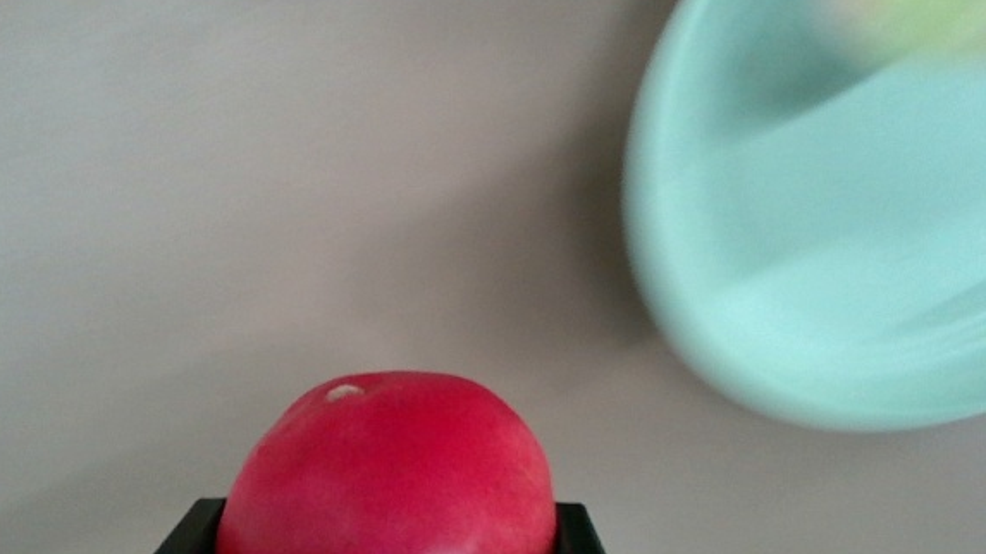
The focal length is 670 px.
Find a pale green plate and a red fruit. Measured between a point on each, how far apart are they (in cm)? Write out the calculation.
Pale green plate: at (807, 184), depth ≈ 24.9 cm
Red fruit: at (388, 529), depth ≈ 11.3 cm
Difference in the image plane ≈ 16.7 cm
Depth difference = 24.9 − 11.3 = 13.6 cm
Straight-line distance = √(difference in the image plane² + depth difference²) = √(16.7² + 13.6²) = 21.5 cm
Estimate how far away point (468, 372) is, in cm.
28.7
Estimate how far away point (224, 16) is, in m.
0.231
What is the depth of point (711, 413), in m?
0.293
